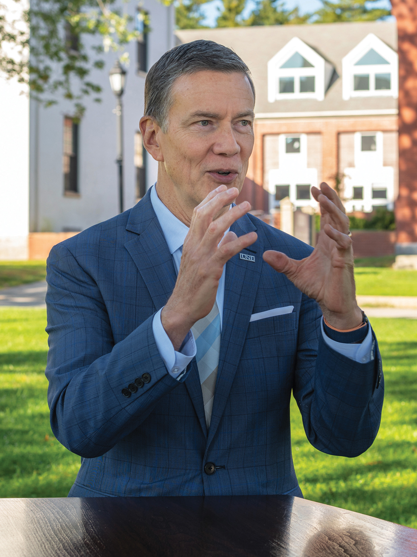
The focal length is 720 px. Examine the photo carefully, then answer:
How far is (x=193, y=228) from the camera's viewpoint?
1547 millimetres

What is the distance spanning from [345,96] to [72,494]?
34777mm

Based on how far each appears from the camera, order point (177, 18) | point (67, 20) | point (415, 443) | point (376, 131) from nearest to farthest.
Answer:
point (415, 443) → point (67, 20) → point (376, 131) → point (177, 18)

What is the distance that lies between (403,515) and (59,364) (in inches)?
104

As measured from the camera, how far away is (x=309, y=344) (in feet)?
6.62

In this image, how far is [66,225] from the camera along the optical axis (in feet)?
74.3

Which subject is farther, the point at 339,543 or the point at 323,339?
the point at 323,339

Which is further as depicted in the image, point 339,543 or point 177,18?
point 177,18

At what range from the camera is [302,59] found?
3583 cm

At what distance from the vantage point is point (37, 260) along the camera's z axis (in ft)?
68.5

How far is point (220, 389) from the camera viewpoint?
72.5 inches

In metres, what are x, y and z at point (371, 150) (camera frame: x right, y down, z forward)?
(7.81, -6.11, 34.52)

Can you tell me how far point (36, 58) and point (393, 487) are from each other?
1629 cm

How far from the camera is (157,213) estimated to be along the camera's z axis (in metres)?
2.14

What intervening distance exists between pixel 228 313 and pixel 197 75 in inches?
25.0

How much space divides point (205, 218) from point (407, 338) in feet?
26.7

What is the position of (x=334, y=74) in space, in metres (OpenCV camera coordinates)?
(6.24, -10.09, 35.82)

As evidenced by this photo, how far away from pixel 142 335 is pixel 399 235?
23.2m

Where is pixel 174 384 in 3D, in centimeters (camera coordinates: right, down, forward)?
(-7, 24, 159)

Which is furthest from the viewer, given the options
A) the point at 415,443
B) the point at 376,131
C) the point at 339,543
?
the point at 376,131

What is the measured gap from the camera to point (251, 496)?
1.62m

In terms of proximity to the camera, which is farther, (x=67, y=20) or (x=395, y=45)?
(x=395, y=45)

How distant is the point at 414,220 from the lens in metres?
23.7
